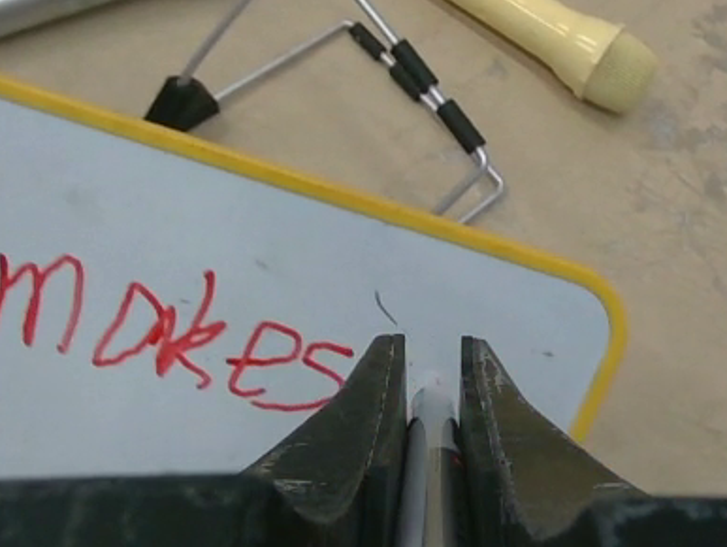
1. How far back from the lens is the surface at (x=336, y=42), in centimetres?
Depth: 46.5 centimetres.
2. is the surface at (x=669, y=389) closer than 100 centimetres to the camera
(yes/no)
Yes
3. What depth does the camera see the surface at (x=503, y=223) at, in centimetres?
About 42.3 centimetres.
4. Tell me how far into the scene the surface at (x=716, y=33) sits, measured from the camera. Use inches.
Around 18.7 inches.
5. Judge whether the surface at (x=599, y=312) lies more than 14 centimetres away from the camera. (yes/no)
Yes
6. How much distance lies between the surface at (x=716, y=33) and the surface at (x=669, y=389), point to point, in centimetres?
Looks like 25.2 centimetres.
